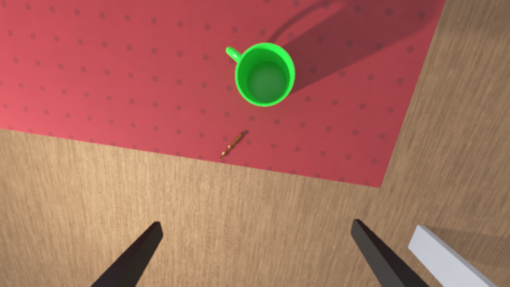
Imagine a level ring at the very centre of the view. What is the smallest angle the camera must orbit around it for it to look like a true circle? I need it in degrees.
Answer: 15
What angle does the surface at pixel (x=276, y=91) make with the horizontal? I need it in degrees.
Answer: 1
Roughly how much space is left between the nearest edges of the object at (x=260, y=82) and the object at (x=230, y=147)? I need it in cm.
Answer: 7.4
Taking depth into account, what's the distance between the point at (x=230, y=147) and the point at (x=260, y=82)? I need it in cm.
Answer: 15.0
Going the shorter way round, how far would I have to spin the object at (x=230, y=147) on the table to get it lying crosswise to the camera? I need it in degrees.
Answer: 49
